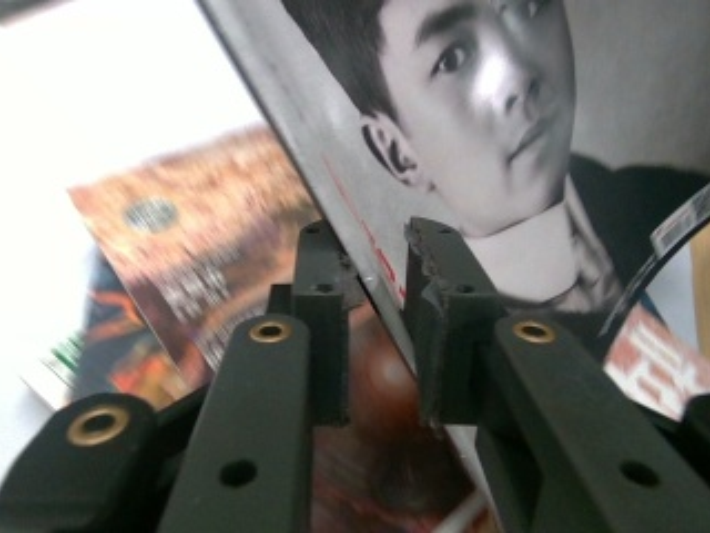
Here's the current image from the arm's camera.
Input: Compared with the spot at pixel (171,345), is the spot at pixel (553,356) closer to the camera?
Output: Yep.
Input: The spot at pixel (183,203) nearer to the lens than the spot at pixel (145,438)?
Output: Nope.
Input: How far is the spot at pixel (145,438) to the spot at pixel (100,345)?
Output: About 143 millimetres.
